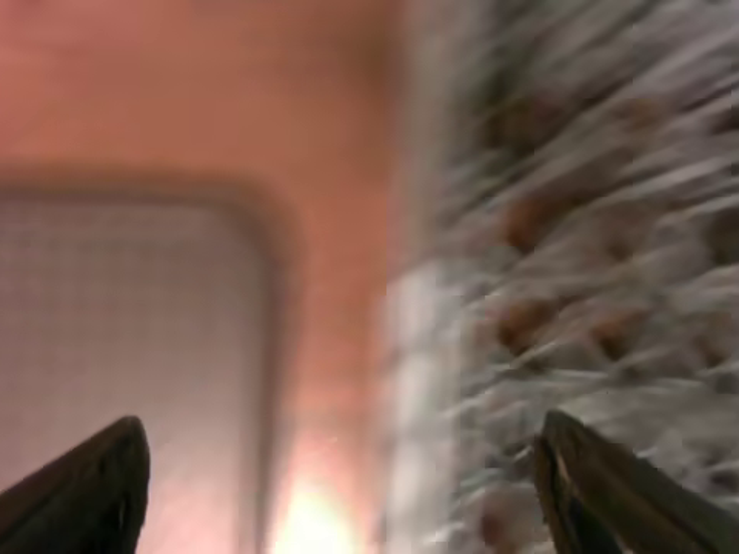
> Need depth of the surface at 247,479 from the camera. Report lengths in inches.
10.8
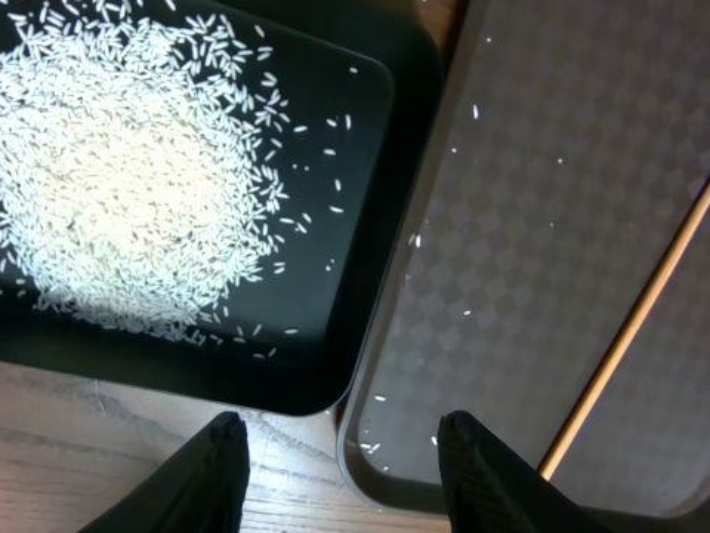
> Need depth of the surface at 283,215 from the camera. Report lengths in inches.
9.7
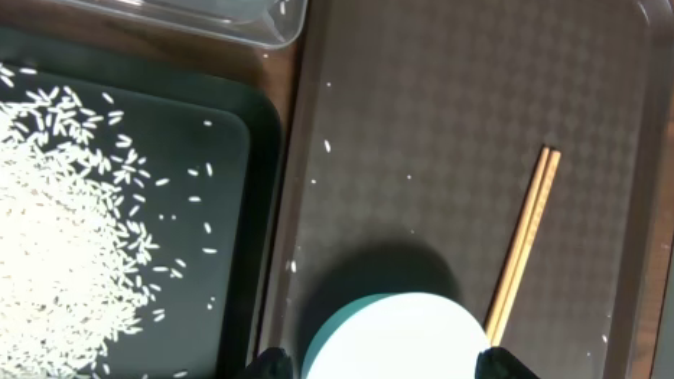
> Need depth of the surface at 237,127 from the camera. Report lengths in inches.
10.5
